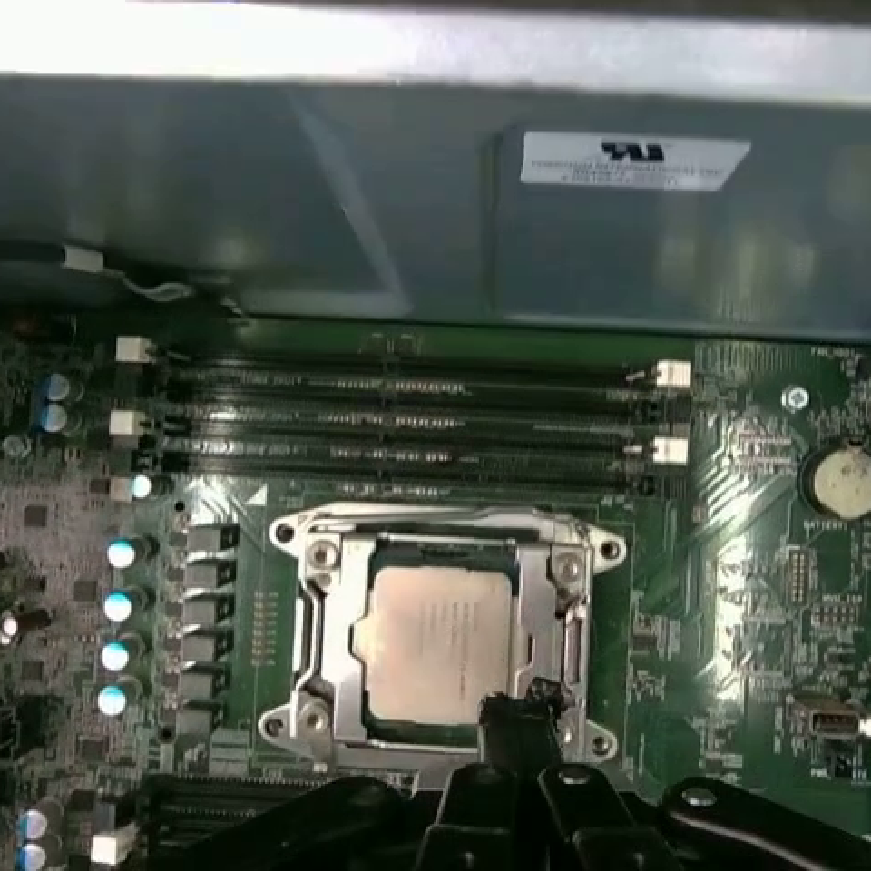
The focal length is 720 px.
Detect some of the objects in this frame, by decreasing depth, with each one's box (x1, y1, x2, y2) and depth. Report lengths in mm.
silver screw: [780, 385, 811, 412], 210 mm
cylindrical capacitor: [40, 372, 83, 403], 205 mm
silver screw: [307, 541, 339, 570], 205 mm
cylindrical capacitor: [38, 403, 82, 436], 204 mm
cylindrical capacitor: [131, 474, 172, 501], 203 mm
cylindrical capacitor: [107, 535, 158, 570], 203 mm
silver screw: [552, 552, 584, 584], 203 mm
cylindrical capacitor: [103, 588, 151, 624], 202 mm
cylindrical capacitor: [100, 633, 145, 673], 201 mm
cylindrical capacitor: [96, 677, 142, 717], 201 mm
metal CPU socket bracket: [258, 503, 628, 769], 201 mm
cylindrical capacitor: [18, 797, 64, 840], 200 mm
cylindrical capacitor: [0, 608, 53, 646], 199 mm
silver screw: [682, 788, 717, 807], 106 mm

